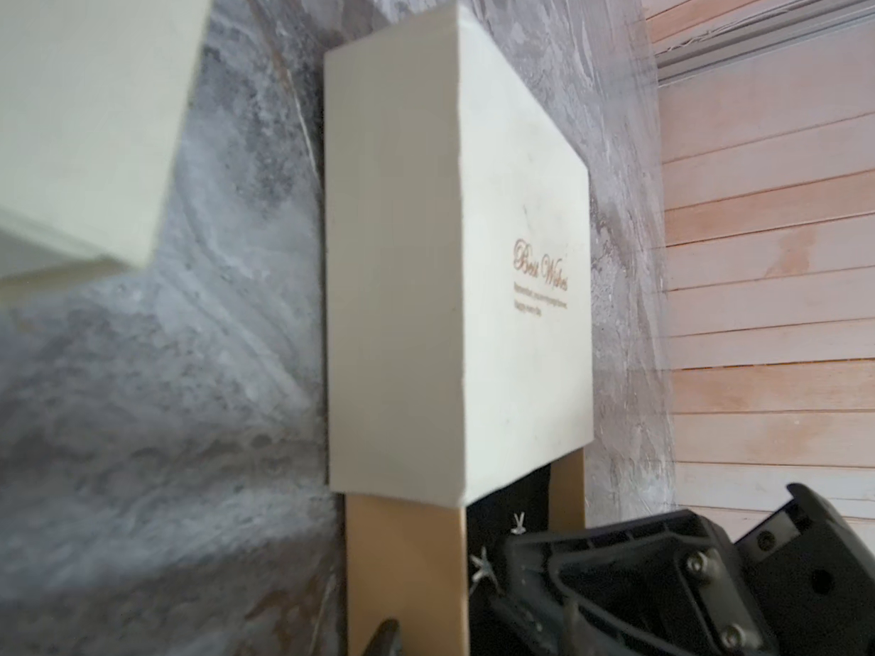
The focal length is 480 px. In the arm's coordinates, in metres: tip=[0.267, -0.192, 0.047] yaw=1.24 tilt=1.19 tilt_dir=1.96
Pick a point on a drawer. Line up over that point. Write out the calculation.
Drawer: pixel (406, 592)
Spot straight below the gripper: (361, 611)
Offset right in the image ~ -0.008 m, after correcting for the viewing angle (in raw pixels, the point is right of the landing spot)
Offset up in the image ~ 0.007 m
Image right, in the arm's axes = (cos(yaw), sin(yaw)) = (cos(1.24), sin(1.24)) = (0.325, 0.946)
Image up, in the arm's axes = (-sin(yaw), cos(yaw)) = (-0.946, 0.325)
Move = offset right * image right + offset up * image up = -0.008 * (0.325, 0.946) + 0.007 * (-0.946, 0.325) = (-0.009, -0.005) m
Target = tip + move = (0.267, -0.192) + (-0.009, -0.005) = (0.258, -0.197) m
Distance to move = sqrt((-0.009)**2 + (-0.005)**2) = 0.010 m
Lined up before moving (within 0.02 m)? 0.010 < 0.02, so yes
